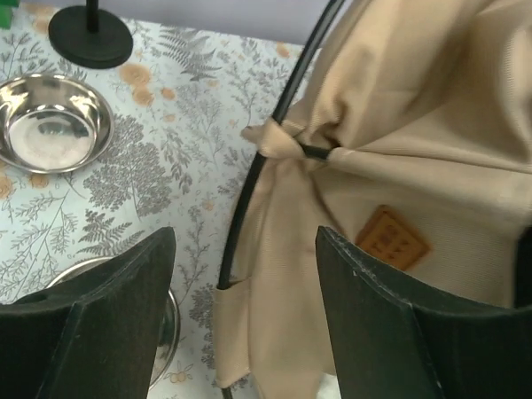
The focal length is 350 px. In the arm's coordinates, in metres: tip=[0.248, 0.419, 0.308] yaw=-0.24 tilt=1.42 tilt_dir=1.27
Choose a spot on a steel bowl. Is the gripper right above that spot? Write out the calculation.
Steel bowl: pixel (44, 123)
Spot straight below the gripper: (148, 331)
Error right in the image ≈ -0.163 m
Error up in the image ≈ 0.230 m
Image right, in the arm's axes = (cos(yaw), sin(yaw)) = (cos(-0.24), sin(-0.24)) = (0.971, -0.238)
Image up, in the arm's axes = (-sin(yaw), cos(yaw)) = (0.238, 0.971)
Move = error right * image right + error up * image up = -0.163 * (0.971, -0.238) + 0.230 * (0.238, 0.971) = (-0.104, 0.262) m
Goal = tip + move = (0.248, 0.419) + (-0.104, 0.262) = (0.144, 0.681) m
Length of the move = sqrt((-0.104)^2 + 0.262^2) = 0.282 m
Lined up (within 0.02 m)? 0.282 >= 0.02, so no
